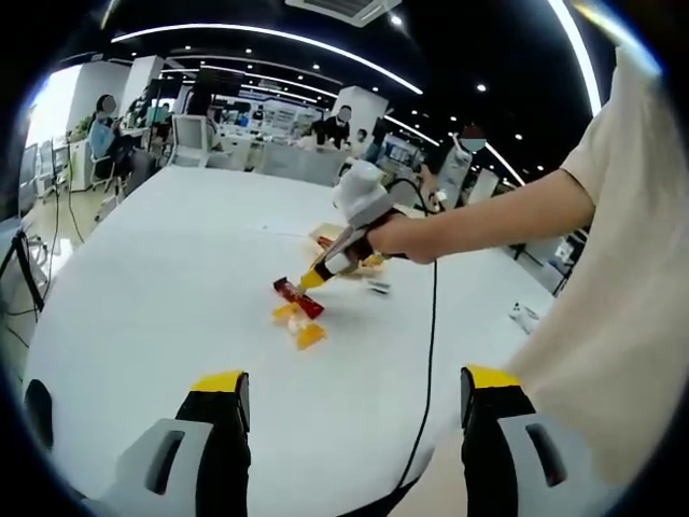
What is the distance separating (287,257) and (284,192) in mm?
487

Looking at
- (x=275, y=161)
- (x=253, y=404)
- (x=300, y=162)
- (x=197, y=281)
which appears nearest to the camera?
(x=253, y=404)

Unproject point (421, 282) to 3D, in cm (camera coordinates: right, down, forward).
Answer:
(19.5, 4.5, 60.8)

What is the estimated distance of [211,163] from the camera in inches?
60.39

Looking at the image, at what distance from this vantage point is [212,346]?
0.821 feet

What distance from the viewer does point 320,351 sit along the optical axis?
1.033 feet

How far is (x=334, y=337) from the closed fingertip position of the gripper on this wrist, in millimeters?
233

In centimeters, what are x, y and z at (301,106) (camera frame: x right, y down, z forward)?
(-129.6, -426.9, 491.7)

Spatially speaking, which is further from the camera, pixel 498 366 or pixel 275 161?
pixel 275 161

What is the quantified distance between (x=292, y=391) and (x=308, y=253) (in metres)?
0.342

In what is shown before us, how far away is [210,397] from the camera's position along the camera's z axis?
0.067m

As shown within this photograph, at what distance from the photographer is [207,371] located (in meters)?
0.218

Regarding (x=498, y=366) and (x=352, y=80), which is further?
(x=352, y=80)

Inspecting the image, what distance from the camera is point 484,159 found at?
460.6 centimetres

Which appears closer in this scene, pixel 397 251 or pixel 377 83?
pixel 397 251

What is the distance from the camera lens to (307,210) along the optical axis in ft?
2.505

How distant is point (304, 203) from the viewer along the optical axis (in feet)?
2.699

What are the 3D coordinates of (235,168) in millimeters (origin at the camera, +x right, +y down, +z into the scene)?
(-1095, -926, 1832)

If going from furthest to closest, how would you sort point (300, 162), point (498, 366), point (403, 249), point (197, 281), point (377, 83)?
1. point (377, 83)
2. point (300, 162)
3. point (498, 366)
4. point (197, 281)
5. point (403, 249)

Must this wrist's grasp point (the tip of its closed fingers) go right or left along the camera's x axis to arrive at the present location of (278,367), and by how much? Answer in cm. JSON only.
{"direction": "left", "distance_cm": 9.2}

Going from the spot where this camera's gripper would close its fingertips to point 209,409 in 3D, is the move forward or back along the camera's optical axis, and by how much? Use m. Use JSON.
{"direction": "back", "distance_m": 0.065}

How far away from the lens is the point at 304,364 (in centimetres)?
28.6

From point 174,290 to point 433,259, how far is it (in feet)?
1.309

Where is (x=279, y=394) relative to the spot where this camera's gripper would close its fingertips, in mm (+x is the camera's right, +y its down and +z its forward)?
(-83, 105, 111)

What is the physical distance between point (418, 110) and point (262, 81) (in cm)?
425.9

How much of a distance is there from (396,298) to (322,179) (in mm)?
1025

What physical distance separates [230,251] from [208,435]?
44.3cm
